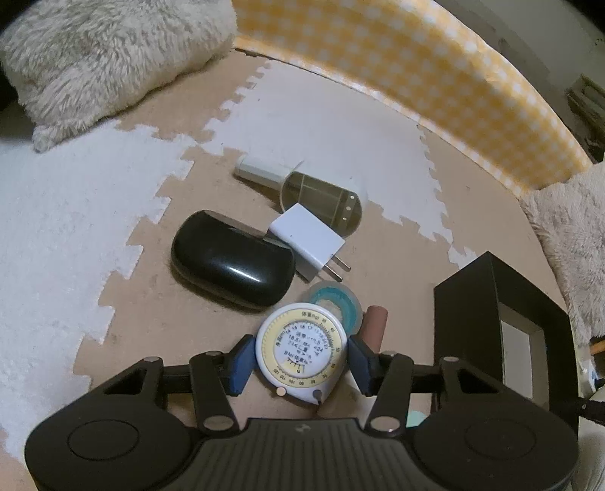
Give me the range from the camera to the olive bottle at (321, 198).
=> 7.9 in
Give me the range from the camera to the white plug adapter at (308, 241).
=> 7.6 in
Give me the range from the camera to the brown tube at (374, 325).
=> 7.5 in
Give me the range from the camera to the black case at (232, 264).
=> 6.4 in
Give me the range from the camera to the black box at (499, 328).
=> 6.2 in
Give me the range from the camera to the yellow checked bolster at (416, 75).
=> 14.1 in
